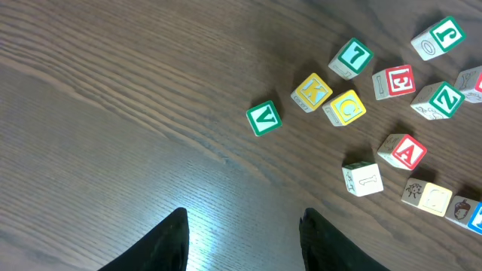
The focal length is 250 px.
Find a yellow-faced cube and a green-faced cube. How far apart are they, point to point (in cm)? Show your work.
Yellow-faced cube: pixel (313, 91), depth ≈ 26.1 cm
Green-faced cube: pixel (263, 117), depth ≈ 26.2 cm
Offset across the image ≈ 6.0 cm
Depth offset = 26.2 − 26.1 = 0.1 cm
Straight-line distance = √(offset across the image² + depth offset²) = √(6.0² + 0.1²) = 6.0 cm
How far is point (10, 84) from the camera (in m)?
0.29
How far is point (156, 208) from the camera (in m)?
0.29
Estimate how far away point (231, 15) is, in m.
0.29
